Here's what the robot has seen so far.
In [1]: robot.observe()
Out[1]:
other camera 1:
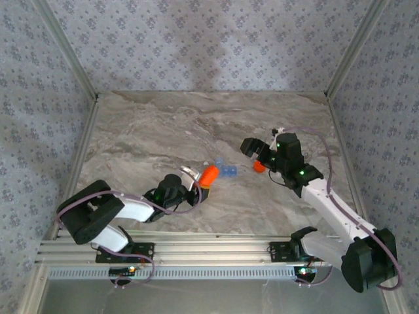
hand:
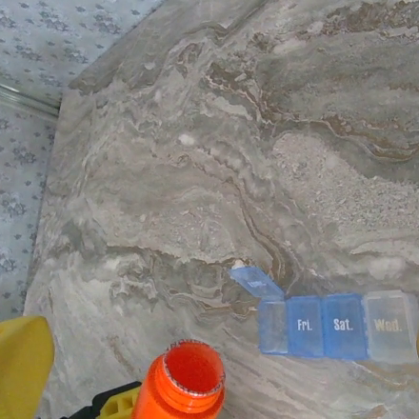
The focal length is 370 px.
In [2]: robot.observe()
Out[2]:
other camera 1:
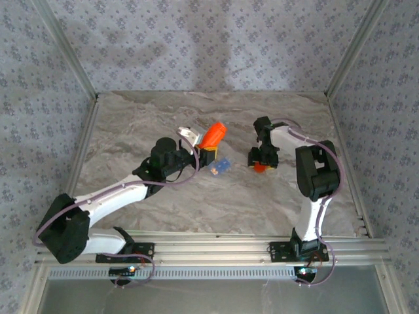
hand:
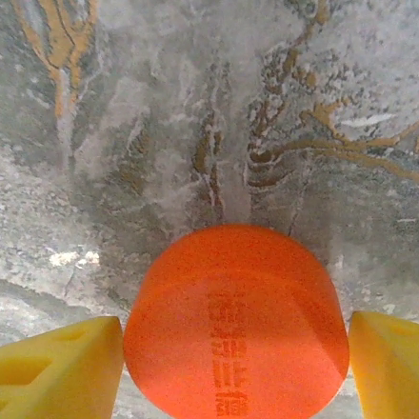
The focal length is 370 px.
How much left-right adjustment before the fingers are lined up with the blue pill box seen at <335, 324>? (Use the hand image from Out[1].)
The TCP must translate sideways to align with the blue pill box seen at <335, 324>, by 6.7 centimeters right.
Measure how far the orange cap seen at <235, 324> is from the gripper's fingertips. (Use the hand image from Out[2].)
Measured from the fingertips, the orange cap seen at <235, 324> is 1.9 centimeters away.
